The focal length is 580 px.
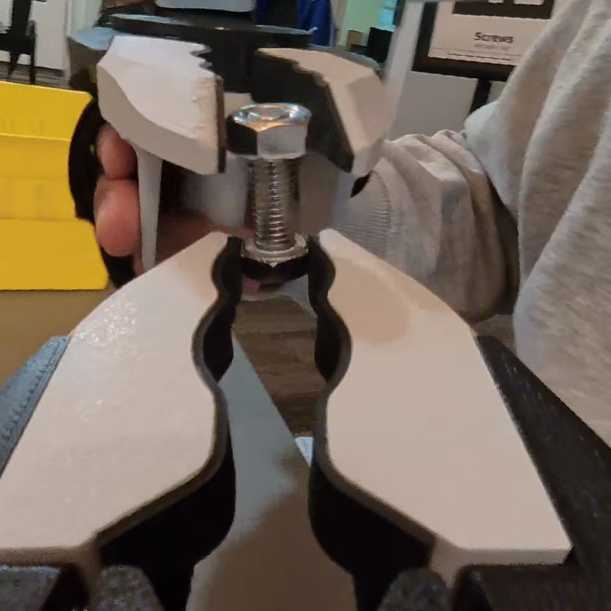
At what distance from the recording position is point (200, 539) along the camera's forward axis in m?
0.07

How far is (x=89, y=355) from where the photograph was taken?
90mm

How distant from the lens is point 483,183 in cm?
31.5

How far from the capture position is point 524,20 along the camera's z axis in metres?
0.84

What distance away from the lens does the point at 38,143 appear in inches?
12.43

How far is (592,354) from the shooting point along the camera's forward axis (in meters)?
0.24

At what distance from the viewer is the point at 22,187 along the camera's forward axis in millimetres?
326

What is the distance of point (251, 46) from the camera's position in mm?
191
